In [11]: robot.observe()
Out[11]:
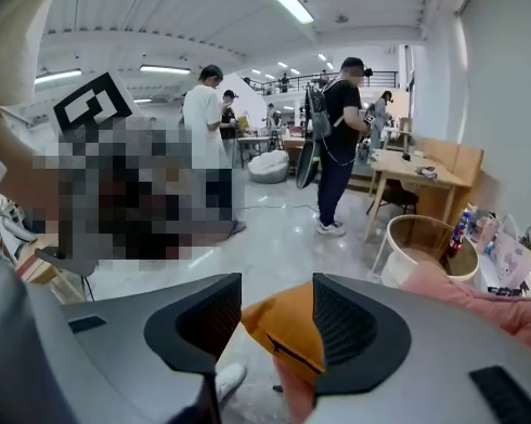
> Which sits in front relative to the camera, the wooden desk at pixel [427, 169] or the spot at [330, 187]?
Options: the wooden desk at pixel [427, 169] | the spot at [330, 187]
the wooden desk at pixel [427, 169]
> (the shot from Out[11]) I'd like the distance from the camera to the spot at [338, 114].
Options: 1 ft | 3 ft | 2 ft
3 ft
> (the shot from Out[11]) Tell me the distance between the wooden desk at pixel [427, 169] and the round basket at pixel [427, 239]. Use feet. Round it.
2 ft.
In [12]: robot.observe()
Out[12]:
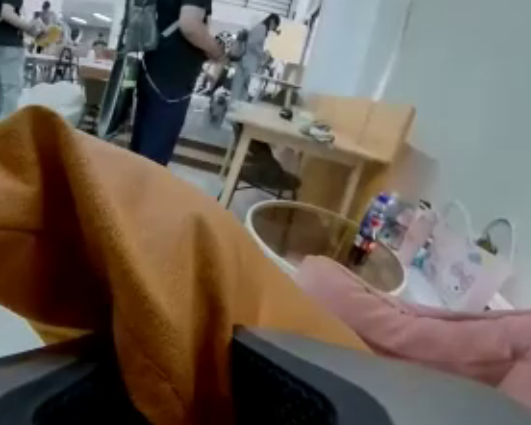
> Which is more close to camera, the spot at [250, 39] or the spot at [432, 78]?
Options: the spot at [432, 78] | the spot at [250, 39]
the spot at [432, 78]
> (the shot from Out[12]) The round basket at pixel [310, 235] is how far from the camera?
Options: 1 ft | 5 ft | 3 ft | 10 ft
5 ft
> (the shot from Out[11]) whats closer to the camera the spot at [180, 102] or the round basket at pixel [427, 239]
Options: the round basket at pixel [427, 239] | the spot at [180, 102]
the round basket at pixel [427, 239]
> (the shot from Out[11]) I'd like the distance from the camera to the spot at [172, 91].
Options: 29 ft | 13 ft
13 ft
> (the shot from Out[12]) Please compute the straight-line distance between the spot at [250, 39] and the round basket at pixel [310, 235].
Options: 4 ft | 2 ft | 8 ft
8 ft
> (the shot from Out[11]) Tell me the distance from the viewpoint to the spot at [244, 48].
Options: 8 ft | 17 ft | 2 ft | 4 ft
8 ft
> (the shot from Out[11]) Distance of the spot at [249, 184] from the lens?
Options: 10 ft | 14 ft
10 ft
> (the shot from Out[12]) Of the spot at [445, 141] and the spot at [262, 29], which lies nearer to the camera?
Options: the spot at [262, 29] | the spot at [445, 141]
the spot at [445, 141]
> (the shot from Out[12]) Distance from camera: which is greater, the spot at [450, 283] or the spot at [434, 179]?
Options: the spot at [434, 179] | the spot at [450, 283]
the spot at [434, 179]
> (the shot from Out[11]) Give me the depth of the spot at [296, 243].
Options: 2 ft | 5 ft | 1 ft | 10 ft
5 ft
